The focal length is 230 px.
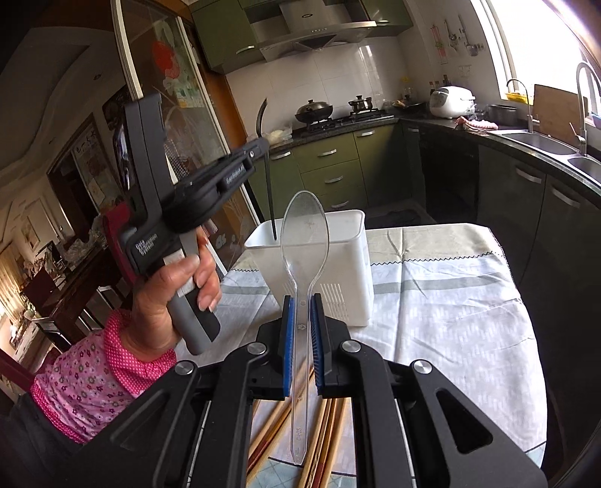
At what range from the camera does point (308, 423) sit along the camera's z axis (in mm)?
217

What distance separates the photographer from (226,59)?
129.0 cm

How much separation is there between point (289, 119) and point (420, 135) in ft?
3.998

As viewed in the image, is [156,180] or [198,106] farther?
[198,106]

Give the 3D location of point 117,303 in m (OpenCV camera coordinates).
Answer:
(-1.855, 0.575, 1.790)

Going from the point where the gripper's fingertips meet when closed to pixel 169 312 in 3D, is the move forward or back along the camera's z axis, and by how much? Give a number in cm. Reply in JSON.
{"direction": "forward", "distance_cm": 3.9}

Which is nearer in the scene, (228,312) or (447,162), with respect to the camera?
(228,312)

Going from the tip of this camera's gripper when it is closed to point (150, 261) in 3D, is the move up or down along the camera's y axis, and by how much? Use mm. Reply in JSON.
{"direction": "up", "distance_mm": 28}

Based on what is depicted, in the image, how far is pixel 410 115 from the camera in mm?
1374

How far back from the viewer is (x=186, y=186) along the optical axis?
0.141m

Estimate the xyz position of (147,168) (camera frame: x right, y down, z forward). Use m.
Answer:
(-0.094, -0.049, 0.115)

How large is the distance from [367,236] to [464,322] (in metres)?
0.282

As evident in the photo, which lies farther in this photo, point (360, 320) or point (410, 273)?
point (410, 273)

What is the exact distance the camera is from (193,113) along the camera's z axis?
3.600 ft

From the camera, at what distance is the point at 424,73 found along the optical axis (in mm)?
1333

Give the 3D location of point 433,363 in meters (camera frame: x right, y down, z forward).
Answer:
(0.167, 0.143, 0.224)

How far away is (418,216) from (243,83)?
6.399ft

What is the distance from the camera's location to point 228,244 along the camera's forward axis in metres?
1.230

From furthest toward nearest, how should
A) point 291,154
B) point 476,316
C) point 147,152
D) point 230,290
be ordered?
point 291,154, point 230,290, point 476,316, point 147,152

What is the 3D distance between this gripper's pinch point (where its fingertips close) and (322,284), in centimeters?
14.8

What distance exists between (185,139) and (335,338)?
1.223 metres

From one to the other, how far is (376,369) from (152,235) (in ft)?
0.457

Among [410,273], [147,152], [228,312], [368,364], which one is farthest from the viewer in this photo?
[228,312]

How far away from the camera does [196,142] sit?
110.1cm

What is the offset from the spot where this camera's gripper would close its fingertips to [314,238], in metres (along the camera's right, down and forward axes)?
(0.010, -0.043, 0.027)

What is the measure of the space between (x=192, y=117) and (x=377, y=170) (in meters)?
1.372

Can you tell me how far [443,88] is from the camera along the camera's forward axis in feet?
3.194
